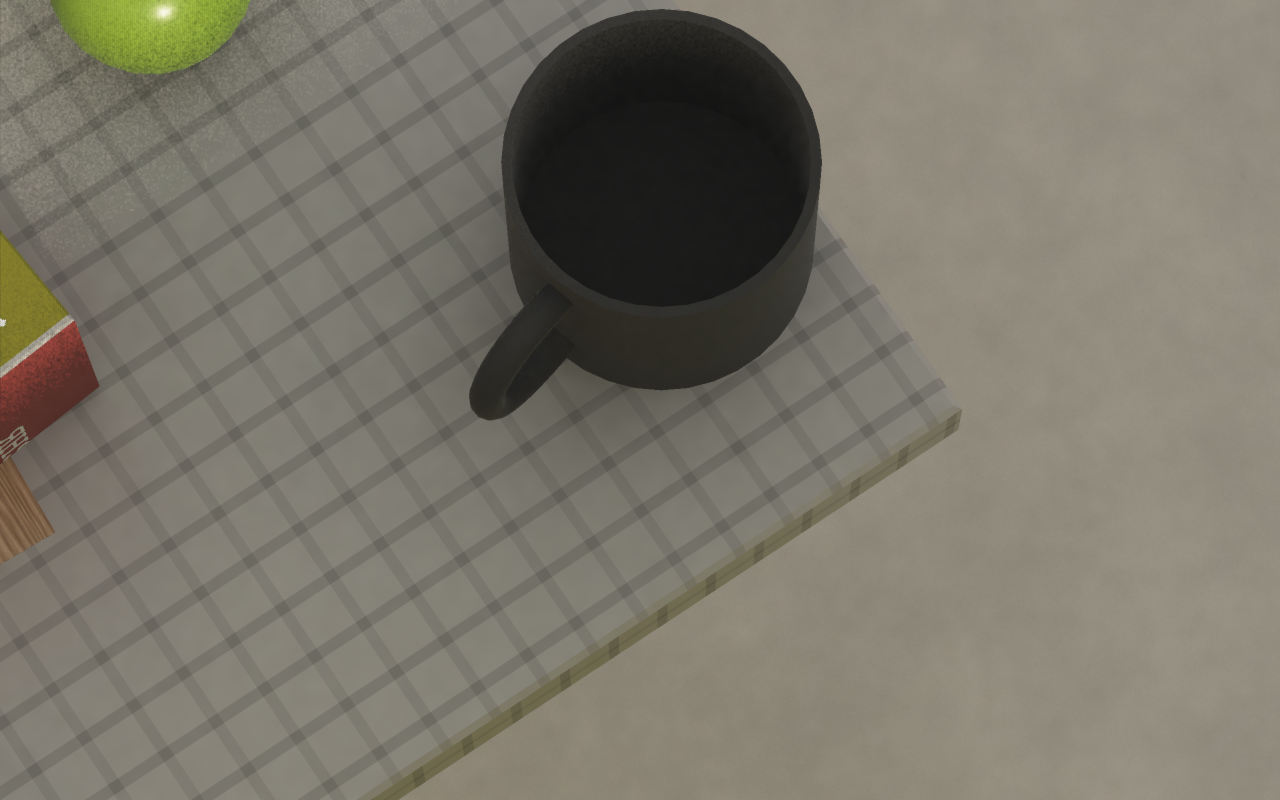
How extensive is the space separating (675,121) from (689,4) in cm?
76.9

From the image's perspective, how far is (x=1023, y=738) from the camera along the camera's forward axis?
7.928 ft

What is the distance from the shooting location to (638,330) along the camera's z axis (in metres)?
1.65

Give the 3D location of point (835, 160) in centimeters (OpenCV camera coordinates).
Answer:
(8.1, -10.0, 247.5)

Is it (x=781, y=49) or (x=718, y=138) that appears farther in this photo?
(x=781, y=49)

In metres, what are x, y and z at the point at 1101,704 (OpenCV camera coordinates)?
(0.188, 0.124, 2.420)

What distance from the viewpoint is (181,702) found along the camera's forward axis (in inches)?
66.56

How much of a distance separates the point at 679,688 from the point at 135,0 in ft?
2.58

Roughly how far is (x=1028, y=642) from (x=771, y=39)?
277mm

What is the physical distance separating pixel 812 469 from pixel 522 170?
0.12m

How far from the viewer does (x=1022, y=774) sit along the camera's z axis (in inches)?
95.00

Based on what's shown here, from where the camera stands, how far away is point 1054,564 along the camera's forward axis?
7.985ft

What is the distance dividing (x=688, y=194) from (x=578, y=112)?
4.0 cm

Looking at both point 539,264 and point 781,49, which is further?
point 781,49

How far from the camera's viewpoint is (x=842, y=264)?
1.72 meters

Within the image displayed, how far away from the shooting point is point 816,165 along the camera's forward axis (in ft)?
5.39

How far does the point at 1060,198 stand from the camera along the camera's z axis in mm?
2471

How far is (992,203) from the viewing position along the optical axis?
2.47 meters

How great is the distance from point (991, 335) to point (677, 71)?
2.537ft

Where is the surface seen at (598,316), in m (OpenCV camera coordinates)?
(-0.011, -0.023, 1.645)
